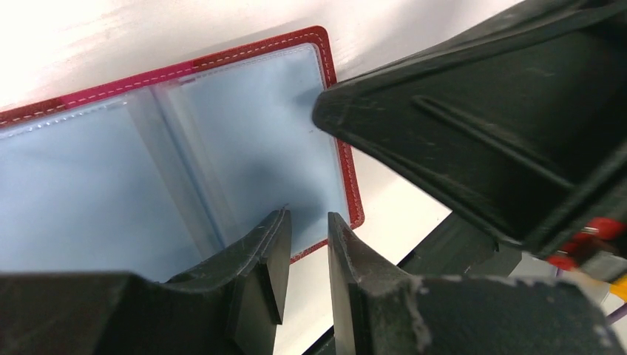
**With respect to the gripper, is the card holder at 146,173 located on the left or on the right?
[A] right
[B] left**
[B] left

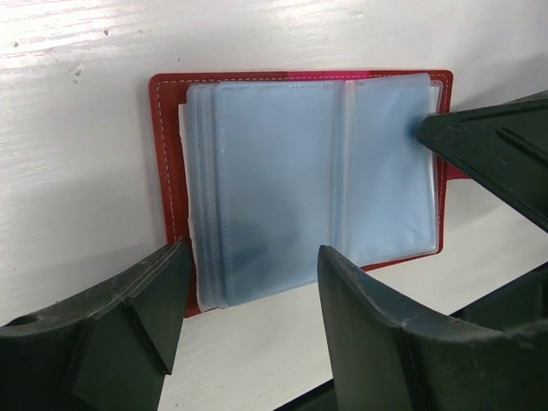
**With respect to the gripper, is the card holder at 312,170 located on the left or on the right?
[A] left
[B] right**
[B] right

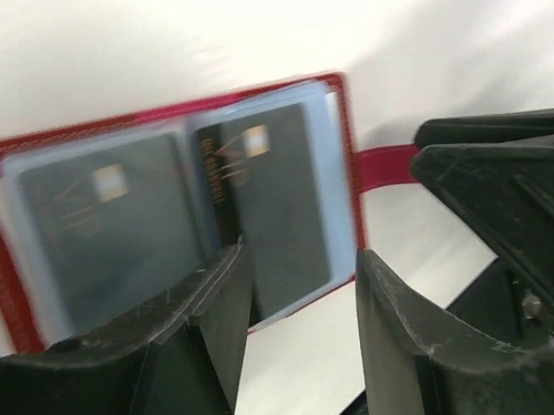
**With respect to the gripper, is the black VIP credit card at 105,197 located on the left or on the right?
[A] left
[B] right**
[A] left

